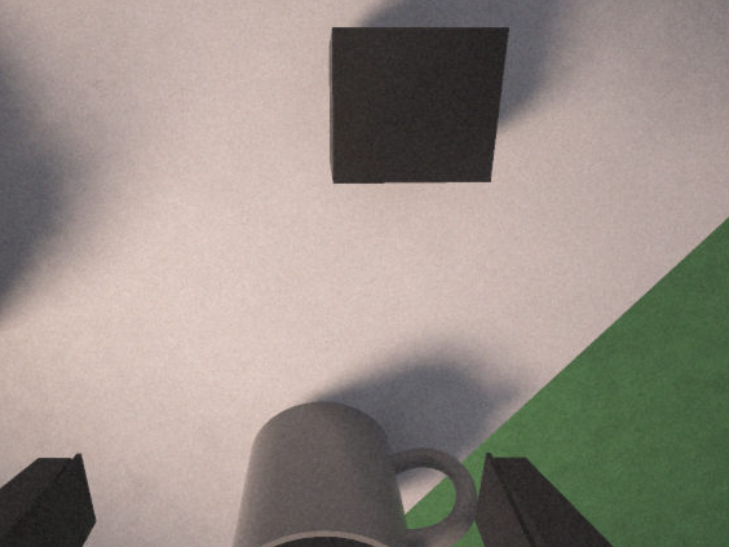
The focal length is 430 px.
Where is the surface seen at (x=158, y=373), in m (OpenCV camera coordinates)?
(-0.112, 0.054, 0.227)

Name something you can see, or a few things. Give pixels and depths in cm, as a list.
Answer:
- block (415, 104): 14.2 cm
- mug (338, 494): 18.8 cm

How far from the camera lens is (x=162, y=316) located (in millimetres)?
216

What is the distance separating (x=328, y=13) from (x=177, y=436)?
23.0 cm

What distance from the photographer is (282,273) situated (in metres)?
0.214

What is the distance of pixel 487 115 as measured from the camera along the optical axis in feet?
0.479

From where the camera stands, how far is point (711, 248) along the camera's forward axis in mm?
983

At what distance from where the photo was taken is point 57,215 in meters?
0.192

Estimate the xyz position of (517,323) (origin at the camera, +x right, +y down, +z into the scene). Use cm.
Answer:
(8.0, 2.7, 23.7)

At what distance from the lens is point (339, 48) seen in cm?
13.4

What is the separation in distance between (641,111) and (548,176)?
47 millimetres

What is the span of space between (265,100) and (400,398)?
0.560ft

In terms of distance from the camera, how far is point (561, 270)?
228mm

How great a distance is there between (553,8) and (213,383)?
238mm

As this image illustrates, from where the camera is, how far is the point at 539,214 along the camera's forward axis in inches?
8.49
